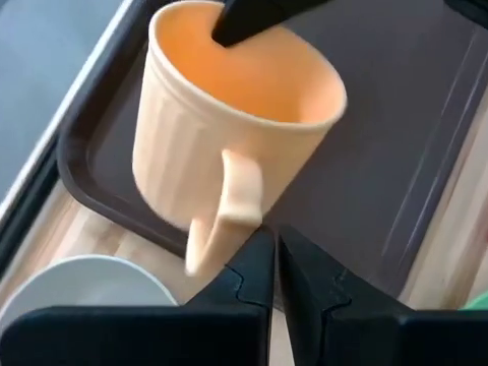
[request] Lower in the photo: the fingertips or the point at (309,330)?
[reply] The point at (309,330).
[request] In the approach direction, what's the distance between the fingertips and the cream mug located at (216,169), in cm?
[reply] About 2.4 cm.
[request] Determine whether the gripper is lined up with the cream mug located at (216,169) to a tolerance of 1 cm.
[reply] No.
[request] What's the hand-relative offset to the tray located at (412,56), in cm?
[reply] Right: 15.6 cm; up: 6.6 cm; forward: 26.3 cm.
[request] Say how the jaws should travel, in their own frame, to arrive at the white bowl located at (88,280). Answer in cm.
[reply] Left: 15.1 cm; down: 12.1 cm; forward: 14.6 cm.
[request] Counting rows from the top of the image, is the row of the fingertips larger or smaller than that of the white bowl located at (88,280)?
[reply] Smaller.
